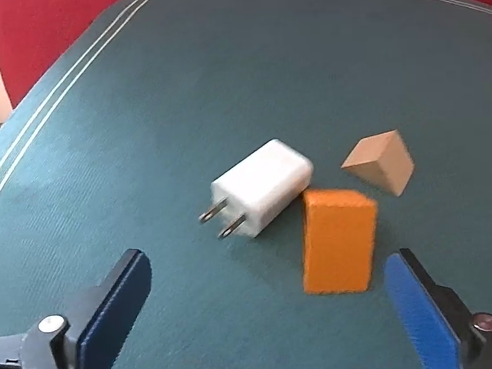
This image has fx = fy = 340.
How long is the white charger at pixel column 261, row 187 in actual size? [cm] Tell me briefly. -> Looks like 5 cm.
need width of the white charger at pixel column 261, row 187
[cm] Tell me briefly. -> roughly 3 cm
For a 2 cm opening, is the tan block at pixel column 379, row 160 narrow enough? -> no
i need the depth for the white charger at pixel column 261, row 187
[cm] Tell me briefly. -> Close to 16 cm.
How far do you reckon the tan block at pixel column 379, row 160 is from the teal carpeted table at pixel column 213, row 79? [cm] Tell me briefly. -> 15 cm
